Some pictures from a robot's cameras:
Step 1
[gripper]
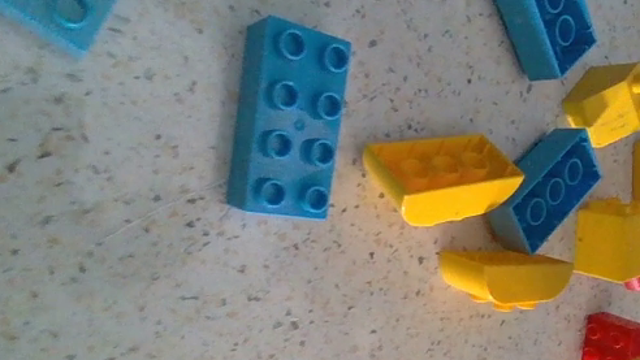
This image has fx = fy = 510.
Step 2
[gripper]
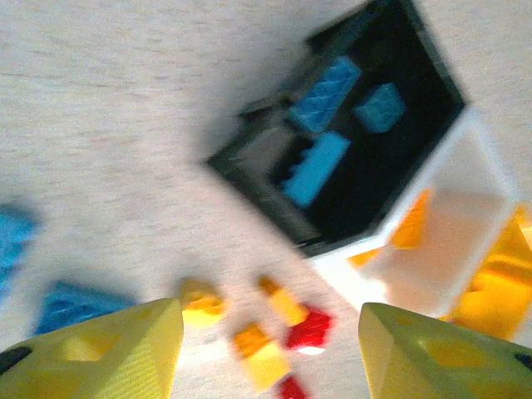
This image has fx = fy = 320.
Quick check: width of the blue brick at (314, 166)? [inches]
1.0 in
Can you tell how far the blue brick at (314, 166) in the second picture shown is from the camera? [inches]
Its depth is about 10.3 in.
